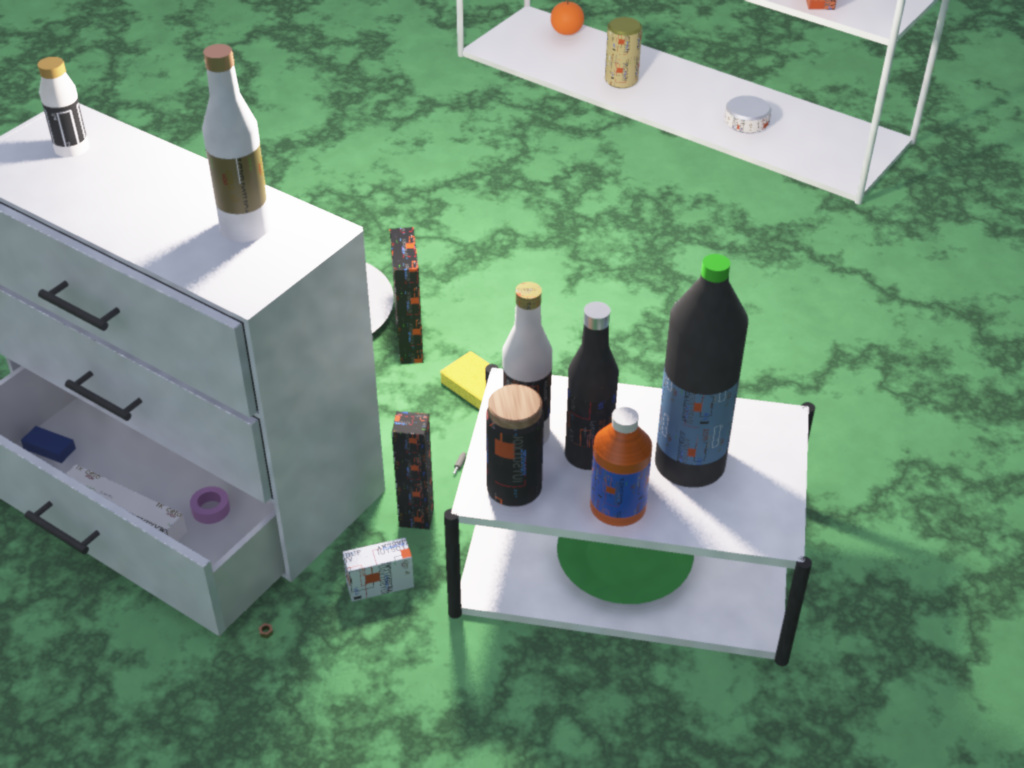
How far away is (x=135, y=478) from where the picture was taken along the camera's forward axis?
6.315 ft

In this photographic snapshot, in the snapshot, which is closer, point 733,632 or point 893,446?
point 733,632

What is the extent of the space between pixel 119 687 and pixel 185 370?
404 mm

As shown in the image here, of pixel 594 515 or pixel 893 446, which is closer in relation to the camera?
pixel 594 515

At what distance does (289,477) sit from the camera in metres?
1.70

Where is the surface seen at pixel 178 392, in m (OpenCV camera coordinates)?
(-0.402, 0.010, 1.660)

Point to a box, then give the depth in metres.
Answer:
[378, 569], 1.754 metres

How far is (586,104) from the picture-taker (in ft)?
8.75

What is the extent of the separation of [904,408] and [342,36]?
57.07 inches

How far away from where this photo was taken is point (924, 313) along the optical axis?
221.1 centimetres

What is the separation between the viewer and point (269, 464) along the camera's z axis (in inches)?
65.19

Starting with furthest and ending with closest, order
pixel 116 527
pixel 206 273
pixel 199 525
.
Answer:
pixel 199 525 → pixel 116 527 → pixel 206 273

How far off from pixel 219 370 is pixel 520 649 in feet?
1.69

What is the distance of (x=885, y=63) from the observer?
224.2 centimetres

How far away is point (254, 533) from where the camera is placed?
170.9cm

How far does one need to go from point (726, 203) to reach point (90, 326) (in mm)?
1186

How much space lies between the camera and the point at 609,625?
173.8cm

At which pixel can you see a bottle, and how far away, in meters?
(590, 387), 1.598 meters

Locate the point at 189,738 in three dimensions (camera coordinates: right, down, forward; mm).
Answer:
(-382, 420, 1632)
